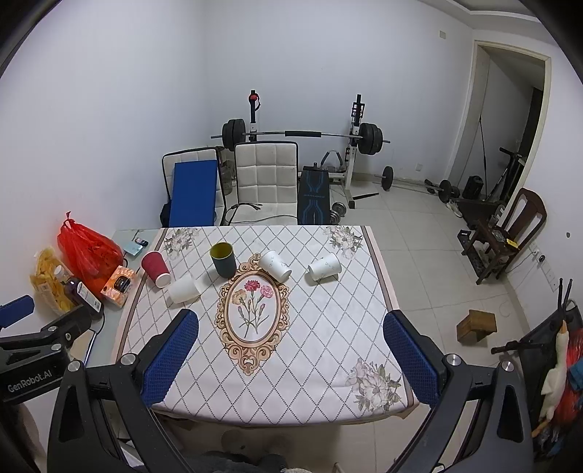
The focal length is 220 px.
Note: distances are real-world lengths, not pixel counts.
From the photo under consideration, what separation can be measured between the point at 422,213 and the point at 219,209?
6.892ft

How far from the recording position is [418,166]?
242.2cm

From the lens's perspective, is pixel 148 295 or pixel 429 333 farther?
pixel 429 333

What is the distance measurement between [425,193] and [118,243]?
3.136 m

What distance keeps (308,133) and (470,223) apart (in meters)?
2.107

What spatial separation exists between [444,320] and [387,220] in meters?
1.135

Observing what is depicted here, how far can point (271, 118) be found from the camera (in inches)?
79.76

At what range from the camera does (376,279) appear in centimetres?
69.0

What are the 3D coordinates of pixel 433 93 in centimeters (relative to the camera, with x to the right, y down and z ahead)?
(161.1, -171.5, 168.1)

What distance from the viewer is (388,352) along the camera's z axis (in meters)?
0.514

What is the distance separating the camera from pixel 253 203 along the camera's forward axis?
147.7 cm

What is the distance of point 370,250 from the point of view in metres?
0.785

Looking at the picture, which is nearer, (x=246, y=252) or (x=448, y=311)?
(x=246, y=252)

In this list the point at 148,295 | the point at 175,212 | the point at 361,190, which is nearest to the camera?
the point at 148,295

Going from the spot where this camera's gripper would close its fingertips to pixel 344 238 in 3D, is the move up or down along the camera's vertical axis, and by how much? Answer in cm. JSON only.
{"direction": "up", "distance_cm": 6.6}

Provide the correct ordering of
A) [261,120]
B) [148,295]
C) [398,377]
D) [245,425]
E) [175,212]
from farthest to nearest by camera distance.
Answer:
[261,120], [175,212], [148,295], [398,377], [245,425]

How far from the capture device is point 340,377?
47.7 cm

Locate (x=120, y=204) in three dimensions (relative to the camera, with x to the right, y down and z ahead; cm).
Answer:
(-85.4, -20.8, 87.4)

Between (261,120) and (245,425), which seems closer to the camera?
(245,425)

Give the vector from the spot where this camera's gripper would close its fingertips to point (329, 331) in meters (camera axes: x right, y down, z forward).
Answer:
(0.104, 0.194, 0.440)

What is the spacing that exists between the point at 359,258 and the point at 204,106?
80.20 inches

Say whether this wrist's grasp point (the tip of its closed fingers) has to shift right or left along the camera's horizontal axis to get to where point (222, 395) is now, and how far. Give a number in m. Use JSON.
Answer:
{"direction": "left", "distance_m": 0.165}

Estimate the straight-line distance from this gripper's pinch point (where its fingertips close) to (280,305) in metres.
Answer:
0.520

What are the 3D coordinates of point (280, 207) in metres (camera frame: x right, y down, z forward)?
(-0.066, -0.249, 1.451)

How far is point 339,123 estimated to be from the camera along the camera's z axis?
2.083 metres

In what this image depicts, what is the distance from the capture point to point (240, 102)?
1.874m

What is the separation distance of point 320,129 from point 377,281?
6.495 ft
